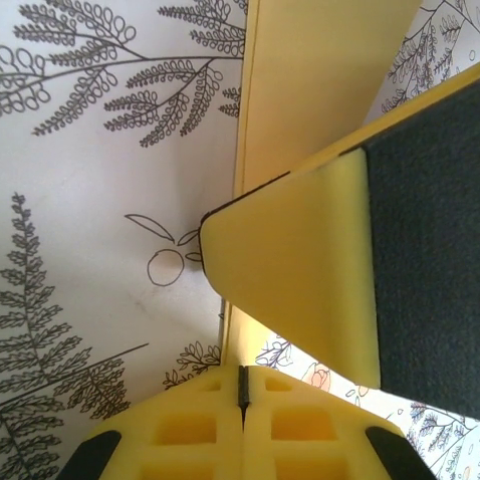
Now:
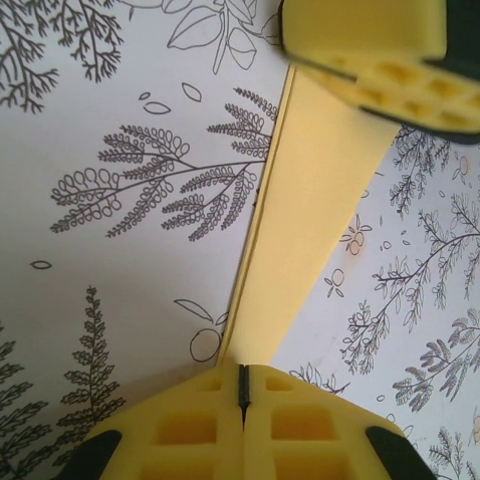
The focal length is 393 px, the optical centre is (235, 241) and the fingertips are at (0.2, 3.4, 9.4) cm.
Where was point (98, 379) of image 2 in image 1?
[35, 301]
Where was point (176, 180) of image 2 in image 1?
[120, 71]
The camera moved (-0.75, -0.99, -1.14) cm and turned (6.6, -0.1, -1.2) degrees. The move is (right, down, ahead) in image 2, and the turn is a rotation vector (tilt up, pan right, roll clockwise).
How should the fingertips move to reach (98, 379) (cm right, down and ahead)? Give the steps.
In image 1: (35, 301)
Lens distortion: small
With the camera's turn undone = (35, 301) rotated by (-6.6, 0.1, 1.2) degrees = (29, 344)
Disparity in x = 29 - 98 = -69 px
Pixels from centre = 29 - 235 = -206 px
Depth = (focal length * move right - pixels from centre * move ahead) / disparity = (393 * (-0.75) - (-206) * (-1.14)) / (-69) = (-294.75 - 234.84) / (-69) = -529.59 / (-69) = 7.7 cm
Right of the camera = (x - centre x) * depth / focal length = (98 - 235) * 7.7 / 393 = -2.7 cm
Down from the camera = (y - centre y) * depth / focal length = (379 - 241) * 7.7 / 393 = 2.7 cm
Offset = (right, down, depth) - fingertips = (-2.7, 2.7, 7.7) - (0.2, 3.4, 9.4) = (-2.9, -0.7, -1.7) cm
Between the fingers? maybe
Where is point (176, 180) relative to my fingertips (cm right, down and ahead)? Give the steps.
In image 1: (120, 71)
Lens distortion: small
With the camera's turn undone = (120, 71) rotated by (-6.6, 0.1, 1.2) degrees = (128, 120)
Disparity in y = 120 - 180 = -60 px
Pixels from centre = 120 - 241 = -121 px
Depth = (focal length * move down - pixels from centre * move ahead) / disparity = (393 * (-0.99) - (-121) * (-1.14)) / (-60) = (-389.07 - 137.94) / (-60) = -527.01 / (-60) = 8.8 cm
Right of the camera = (x - centre x) * depth / focal length = (176 - 235) * 8.8 / 393 = -1.3 cm
Down from the camera = (y - centre y) * depth / focal length = (180 - 241) * 8.8 / 393 = -1.4 cm
Offset = (right, down, depth) - fingertips = (-1.3, -1.4, 8.8) - (0.2, 3.4, 9.4) = (-1.5, -4.8, -0.6) cm
Between the fingers? no
